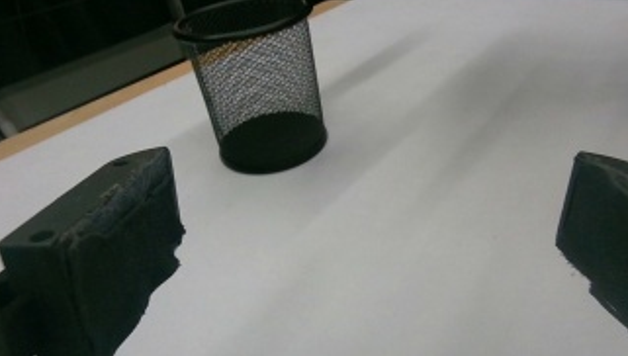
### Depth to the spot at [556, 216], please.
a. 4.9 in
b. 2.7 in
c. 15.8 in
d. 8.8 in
d

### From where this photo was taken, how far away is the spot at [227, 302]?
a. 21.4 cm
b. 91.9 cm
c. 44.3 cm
a

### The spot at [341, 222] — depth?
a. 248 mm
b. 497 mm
a

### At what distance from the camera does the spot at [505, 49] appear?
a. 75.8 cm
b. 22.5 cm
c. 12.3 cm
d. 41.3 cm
d

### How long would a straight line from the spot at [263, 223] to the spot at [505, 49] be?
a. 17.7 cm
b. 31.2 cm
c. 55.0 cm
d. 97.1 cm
b

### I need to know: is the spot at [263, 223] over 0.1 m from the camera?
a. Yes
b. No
a

